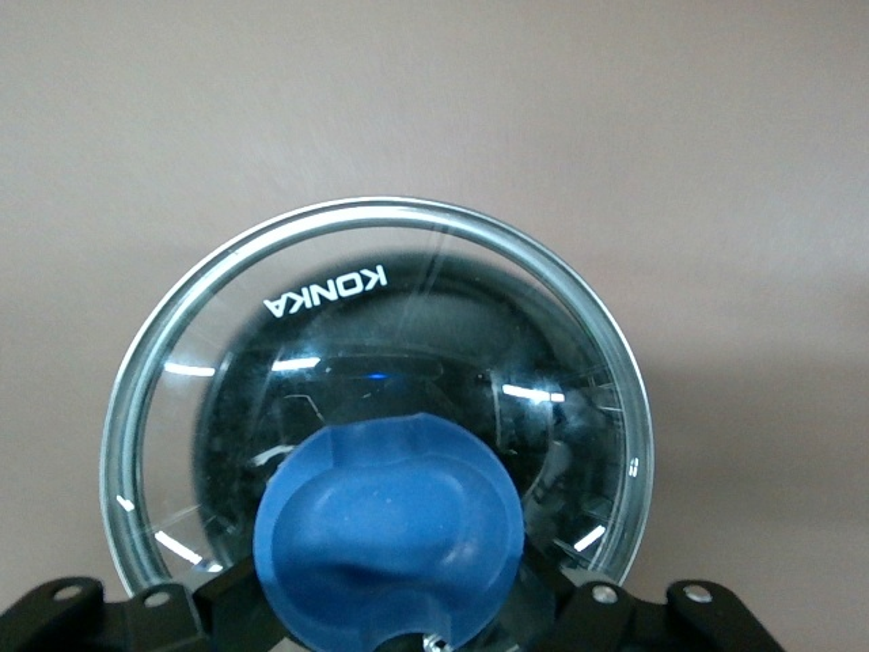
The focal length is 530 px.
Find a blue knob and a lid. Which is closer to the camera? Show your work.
Blue knob: at (387, 530), depth ≈ 11.8 cm
Lid: at (350, 313), depth ≈ 16.6 cm
Compare the depths: 11.8 < 16.6
Closer to the camera: blue knob
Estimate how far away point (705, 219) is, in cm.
27.6
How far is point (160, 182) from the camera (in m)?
0.269
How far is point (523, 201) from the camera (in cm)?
27.3
